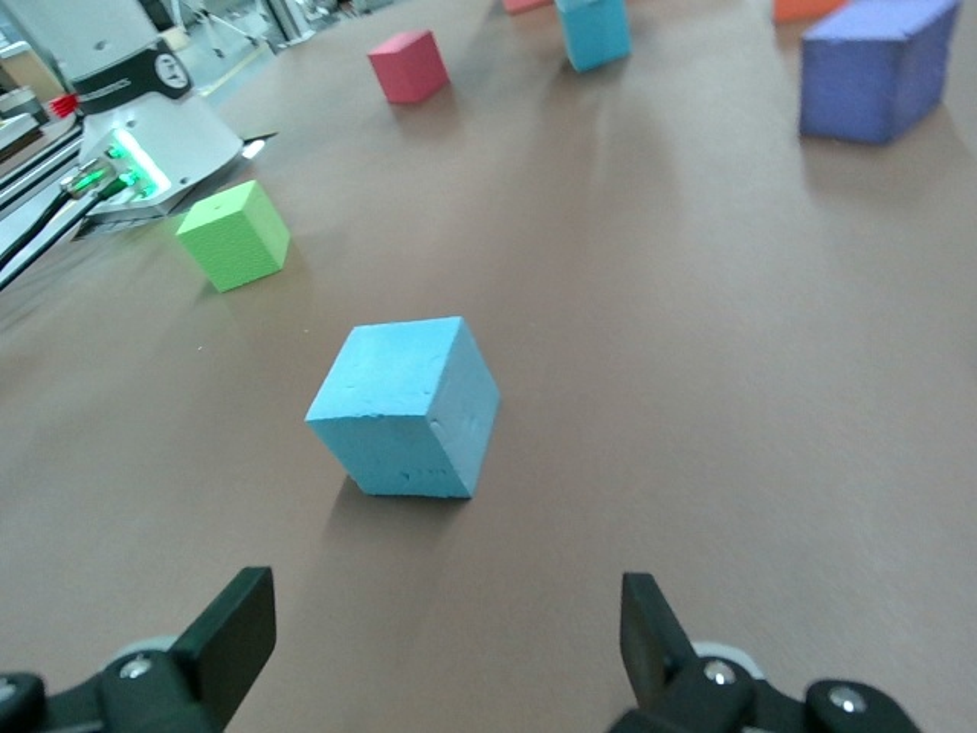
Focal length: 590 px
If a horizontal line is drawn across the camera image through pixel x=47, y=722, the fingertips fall above it.
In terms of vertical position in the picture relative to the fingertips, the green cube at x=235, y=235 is further up.
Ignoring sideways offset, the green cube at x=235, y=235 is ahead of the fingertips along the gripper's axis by 337 mm.
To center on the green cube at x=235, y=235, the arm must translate left.
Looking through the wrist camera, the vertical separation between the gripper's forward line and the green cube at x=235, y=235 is 131 mm up.
